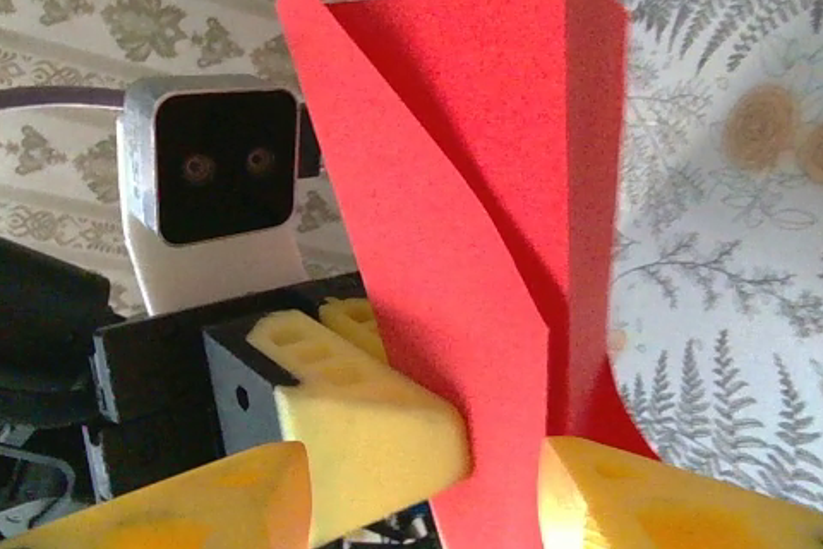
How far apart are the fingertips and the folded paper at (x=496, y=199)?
5.3 cm
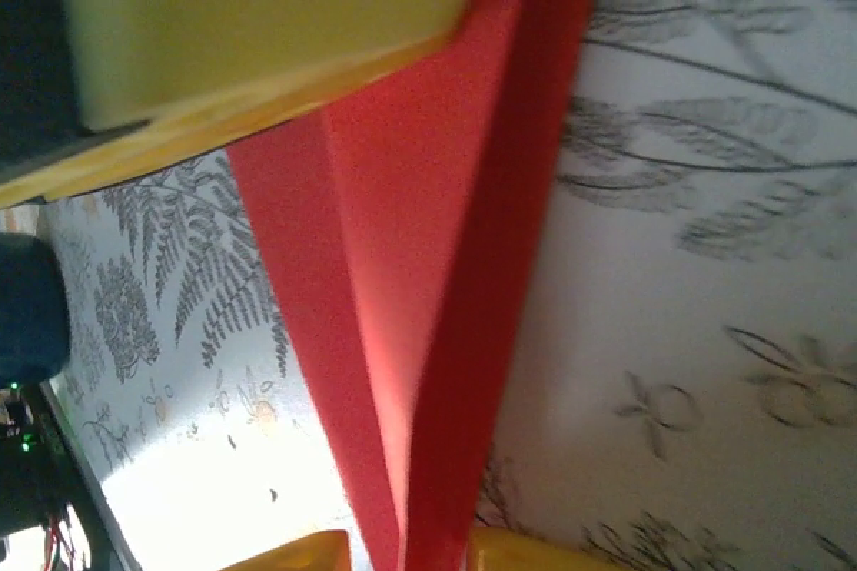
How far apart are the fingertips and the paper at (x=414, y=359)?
3.3 cm
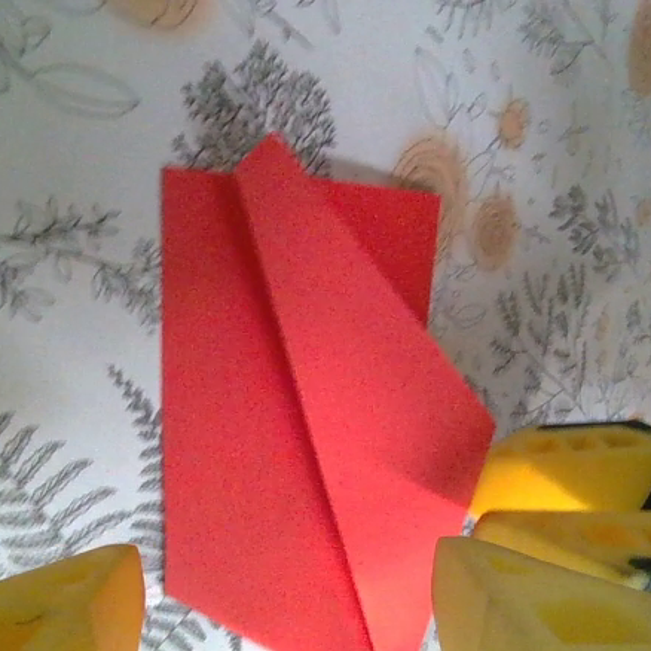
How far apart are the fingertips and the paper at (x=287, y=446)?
6.3 cm
